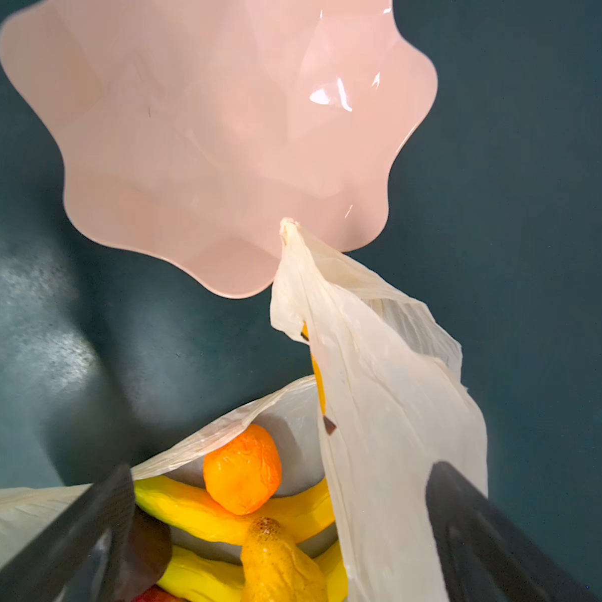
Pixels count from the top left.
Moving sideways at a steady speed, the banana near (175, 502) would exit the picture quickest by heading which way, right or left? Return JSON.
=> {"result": "left"}
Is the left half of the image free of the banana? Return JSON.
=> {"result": "no"}
